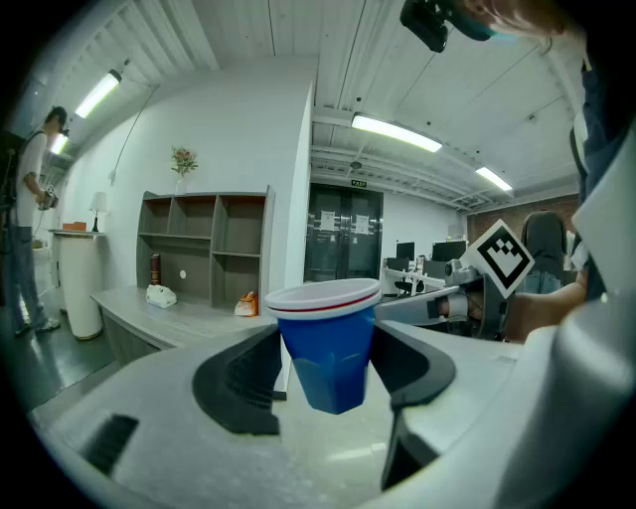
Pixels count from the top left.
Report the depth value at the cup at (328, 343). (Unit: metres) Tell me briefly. 0.06m from the camera.
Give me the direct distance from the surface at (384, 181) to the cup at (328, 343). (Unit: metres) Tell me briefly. Best guess: 3.97m.
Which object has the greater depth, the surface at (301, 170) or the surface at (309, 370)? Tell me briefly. Farther: the surface at (301, 170)
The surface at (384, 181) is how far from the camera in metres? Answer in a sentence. The depth is 3.25m.
